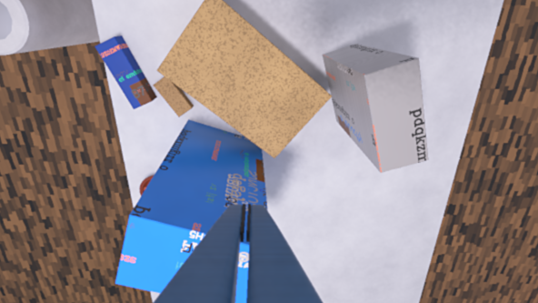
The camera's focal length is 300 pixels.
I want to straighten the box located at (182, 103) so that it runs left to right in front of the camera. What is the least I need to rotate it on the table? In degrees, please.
57
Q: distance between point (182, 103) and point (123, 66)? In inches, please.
3.4
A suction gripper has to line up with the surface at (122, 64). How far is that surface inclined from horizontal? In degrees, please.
0
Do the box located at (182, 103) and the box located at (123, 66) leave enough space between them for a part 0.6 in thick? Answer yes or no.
No.
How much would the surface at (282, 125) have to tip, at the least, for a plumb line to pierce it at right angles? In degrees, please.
0
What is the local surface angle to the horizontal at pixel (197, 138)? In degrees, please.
90
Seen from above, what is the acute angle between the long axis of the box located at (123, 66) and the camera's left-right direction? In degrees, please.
68
